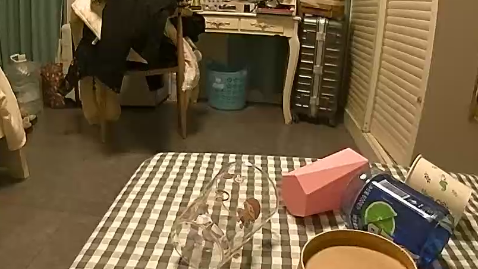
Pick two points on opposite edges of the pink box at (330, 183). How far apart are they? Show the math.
True size ≈ 10.1 cm
Endpoints: (284, 202), (365, 169)
Size in pixels = √((365 − 284)² + (202 − 169)²) = 87 px
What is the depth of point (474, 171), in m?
1.195
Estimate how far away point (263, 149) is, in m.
1.914
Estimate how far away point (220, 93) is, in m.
2.470
